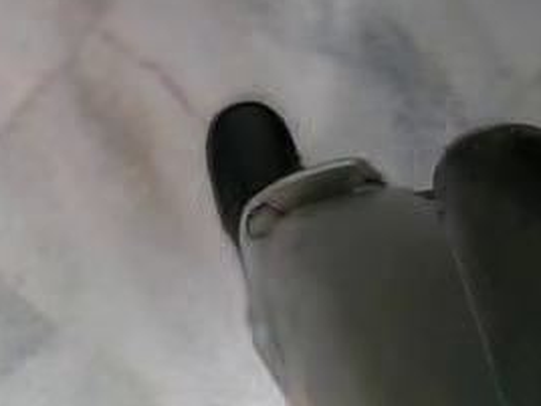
> Is the gap between the camera and the point at column 366, row 37 smaller than 1000mm?
(A) No
(B) Yes
(B)
> Estimate the distance between the camera and the point at column 301, row 43.
(A) 993mm
(B) 1546mm
(C) 2408mm
(D) 638mm
(D)
> Need the farther of the point at column 455, row 219 and the point at column 219, row 340 from the camera.
(A) the point at column 219, row 340
(B) the point at column 455, row 219
(A)
> Say the depth of the point at column 491, row 249.
(A) 32mm
(B) 55mm
(C) 96mm
(D) 168mm
(C)
> Give the depth of the point at column 410, row 69 relative to the camera.
(A) 653mm
(B) 1217mm
(A)
